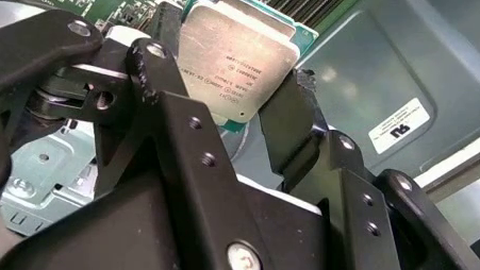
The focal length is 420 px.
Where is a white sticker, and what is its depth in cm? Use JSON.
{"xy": [397, 128], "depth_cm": 20.4}
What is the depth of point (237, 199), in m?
0.07
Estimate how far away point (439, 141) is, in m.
0.18
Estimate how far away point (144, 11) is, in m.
0.29
